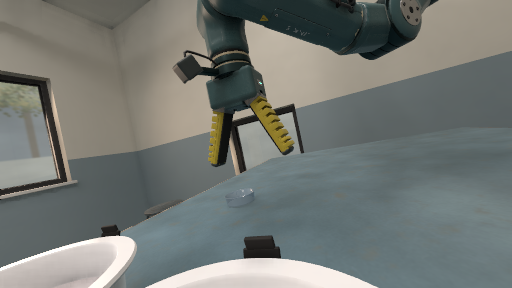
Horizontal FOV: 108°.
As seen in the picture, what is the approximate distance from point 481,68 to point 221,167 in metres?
2.099

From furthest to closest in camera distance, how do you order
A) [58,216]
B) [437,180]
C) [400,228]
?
[58,216], [437,180], [400,228]

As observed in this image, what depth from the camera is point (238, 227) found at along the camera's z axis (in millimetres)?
271

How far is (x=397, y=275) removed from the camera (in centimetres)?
13.5

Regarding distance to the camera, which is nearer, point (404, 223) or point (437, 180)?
point (404, 223)

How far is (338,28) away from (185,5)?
7.764 feet

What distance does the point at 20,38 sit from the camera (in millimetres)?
1762

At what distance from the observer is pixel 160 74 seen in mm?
2259

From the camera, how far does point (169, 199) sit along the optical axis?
7.848ft

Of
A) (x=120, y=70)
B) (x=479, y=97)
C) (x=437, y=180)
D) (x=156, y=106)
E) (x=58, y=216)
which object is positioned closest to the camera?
(x=437, y=180)

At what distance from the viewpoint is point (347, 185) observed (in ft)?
1.168

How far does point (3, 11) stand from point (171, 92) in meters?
1.521

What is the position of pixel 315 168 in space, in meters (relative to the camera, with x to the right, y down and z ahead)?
(0.185, 0.076, 0.578)

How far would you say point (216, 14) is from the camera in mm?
255

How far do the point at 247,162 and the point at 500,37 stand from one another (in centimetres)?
337.4

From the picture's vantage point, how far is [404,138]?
2.716 ft

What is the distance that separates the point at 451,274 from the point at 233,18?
34.3cm

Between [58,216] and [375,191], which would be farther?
[58,216]

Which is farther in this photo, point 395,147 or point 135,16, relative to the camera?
point 135,16

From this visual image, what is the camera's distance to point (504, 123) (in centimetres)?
113.3

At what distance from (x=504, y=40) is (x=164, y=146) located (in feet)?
9.764

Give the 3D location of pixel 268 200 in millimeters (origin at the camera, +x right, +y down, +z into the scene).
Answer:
(25, 111, 365)

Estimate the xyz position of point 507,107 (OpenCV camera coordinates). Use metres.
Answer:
(1.518, -0.220, 1.122)
